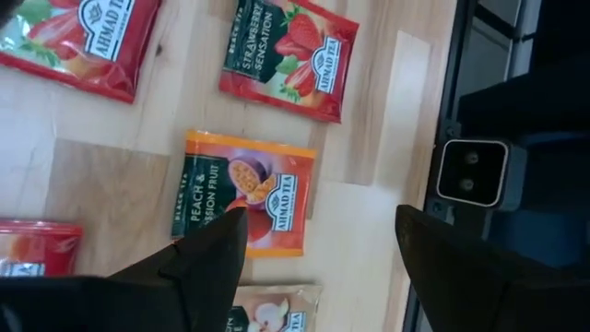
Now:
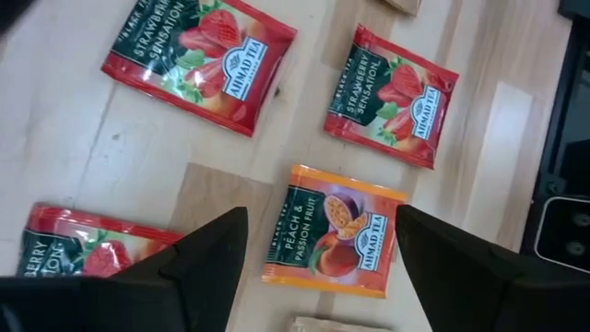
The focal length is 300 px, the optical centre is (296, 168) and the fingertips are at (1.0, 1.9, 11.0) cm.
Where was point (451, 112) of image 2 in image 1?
[354, 63]
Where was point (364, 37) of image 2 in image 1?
out of view
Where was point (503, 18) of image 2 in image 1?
out of view
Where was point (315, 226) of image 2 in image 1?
[221, 194]
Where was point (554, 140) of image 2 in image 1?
[451, 87]
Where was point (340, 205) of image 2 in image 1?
[246, 169]
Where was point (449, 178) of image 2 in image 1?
[357, 131]
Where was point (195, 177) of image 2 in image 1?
[68, 155]
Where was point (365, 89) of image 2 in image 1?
[261, 43]
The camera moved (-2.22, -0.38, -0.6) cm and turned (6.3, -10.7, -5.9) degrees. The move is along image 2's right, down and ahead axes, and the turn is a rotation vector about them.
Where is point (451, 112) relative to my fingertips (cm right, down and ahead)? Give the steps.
In image 1: (354, 63)
Lens distortion: small
Without the rotation = (354, 63) rotated by (-6.3, 10.7, 5.9) degrees = (421, 103)
Disparity in x = 421 - 451 = -30 px
Pixels from centre = 421 - 296 = 125 px
Depth = (focal length * move right - pixels from centre * move ahead) / disparity = (300 * (-2.22) - 125 * (-0.6)) / (-30) = (-666 - (-75)) / (-30) = -591 / (-30) = 19.7 cm
Right of the camera = (x - centre x) * depth / focal length = (451 - 296) * 19.7 / 300 = 10.2 cm
Down from the camera = (y - centre y) * depth / focal length = (112 - 168) * 19.7 / 300 = -3.7 cm
Offset = (right, down, depth) - fingertips = (10.2, -3.7, 19.7) - (1.0, 1.9, 11.0) = (9.2, -5.6, 8.7) cm
Between the fingers? no
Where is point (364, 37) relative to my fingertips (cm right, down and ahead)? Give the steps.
In image 1: out of view, so can't triangulate
Estimated depth ≈ 17.5 cm
Right of the camera = (x - centre x) * depth / focal length = (364 - 296) * 17.5 / 300 = 4.0 cm
Down from the camera = (y - centre y) * depth / focal length = (37 - 168) * 17.5 / 300 = -7.6 cm
Offset = (right, down, depth) - fingertips = (4.0, -7.6, 17.5) - (1.0, 1.9, 11.0) = (3.0, -9.5, 6.5) cm
Between the fingers? no
